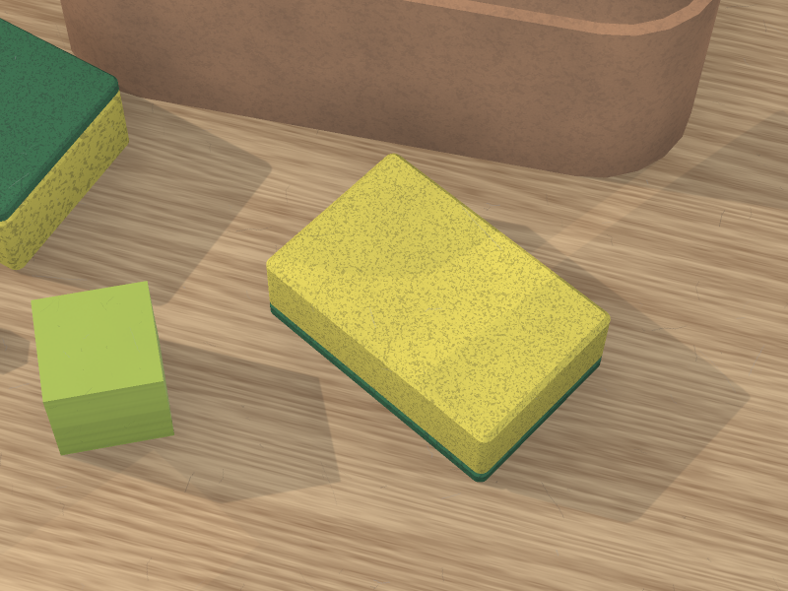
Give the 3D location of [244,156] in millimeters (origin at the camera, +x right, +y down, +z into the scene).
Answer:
(-58, -55, 694)

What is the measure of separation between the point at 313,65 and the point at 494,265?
108 millimetres

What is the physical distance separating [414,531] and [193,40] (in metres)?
0.20

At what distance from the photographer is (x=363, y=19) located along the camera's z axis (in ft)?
2.09

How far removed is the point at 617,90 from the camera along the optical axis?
0.64 metres

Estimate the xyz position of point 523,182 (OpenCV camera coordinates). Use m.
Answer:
(0.050, -0.044, 0.690)

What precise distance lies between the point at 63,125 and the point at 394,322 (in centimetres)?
14.6

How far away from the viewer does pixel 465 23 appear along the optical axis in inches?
24.73

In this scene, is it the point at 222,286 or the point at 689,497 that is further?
the point at 222,286

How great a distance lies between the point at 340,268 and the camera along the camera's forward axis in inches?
24.72

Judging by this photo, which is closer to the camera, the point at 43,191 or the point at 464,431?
the point at 464,431

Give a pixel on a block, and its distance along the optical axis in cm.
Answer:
(101, 367), 59.9 cm

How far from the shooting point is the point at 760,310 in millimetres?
661

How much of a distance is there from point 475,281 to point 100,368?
0.439ft

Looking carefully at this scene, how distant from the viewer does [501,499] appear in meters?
0.62

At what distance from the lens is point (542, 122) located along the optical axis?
667 mm

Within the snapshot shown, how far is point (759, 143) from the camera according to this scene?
70.1cm
